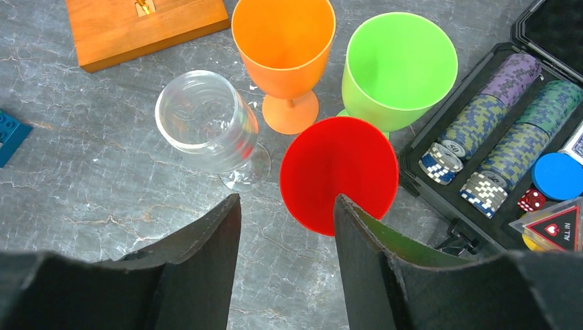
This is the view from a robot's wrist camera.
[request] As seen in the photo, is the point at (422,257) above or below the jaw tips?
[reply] below
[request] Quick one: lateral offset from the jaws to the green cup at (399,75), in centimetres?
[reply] right 10.8cm
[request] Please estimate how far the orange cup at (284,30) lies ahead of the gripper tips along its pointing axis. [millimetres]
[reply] 200mm
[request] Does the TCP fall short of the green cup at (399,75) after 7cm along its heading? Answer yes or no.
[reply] yes
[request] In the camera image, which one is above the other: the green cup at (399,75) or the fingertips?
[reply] the green cup at (399,75)
